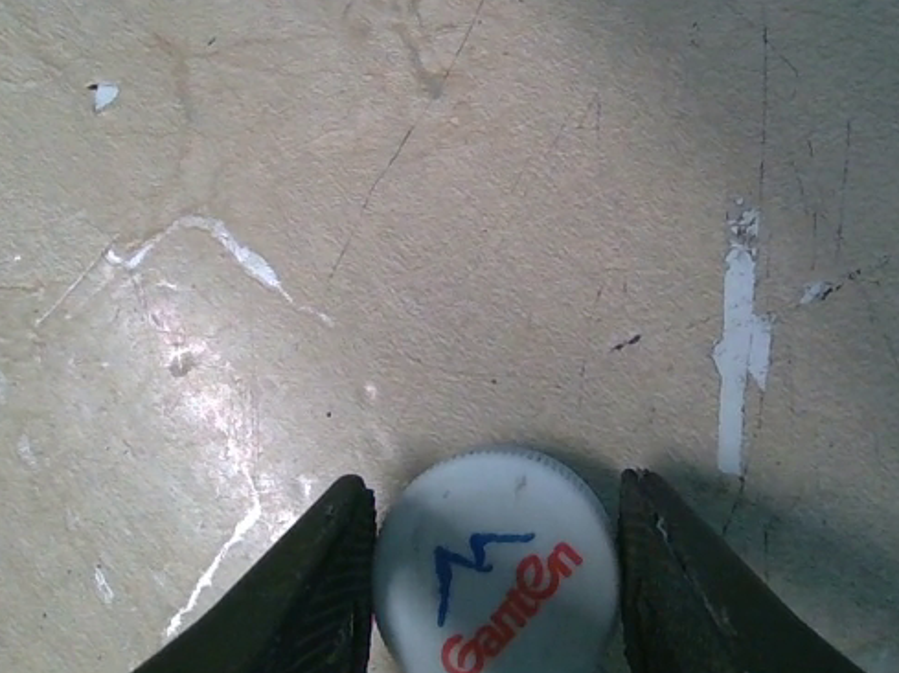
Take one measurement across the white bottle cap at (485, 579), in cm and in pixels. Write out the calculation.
True span ≈ 3.1 cm
Endpoints: (374, 579), (618, 579)
Span in pixels = 618 − 374 = 244 px
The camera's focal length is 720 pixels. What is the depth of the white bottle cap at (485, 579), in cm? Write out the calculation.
Distance = focal length × true span ÷ span in pixels = 720 × 3.1 ÷ 244 = 9.1 cm
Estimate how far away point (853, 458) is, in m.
0.098
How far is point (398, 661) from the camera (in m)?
0.090
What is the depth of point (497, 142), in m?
0.112
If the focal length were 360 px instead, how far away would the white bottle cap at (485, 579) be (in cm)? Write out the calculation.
Distance = focal length × true span ÷ span in pixels = 360 × 3.1 ÷ 244 = 4.6 cm
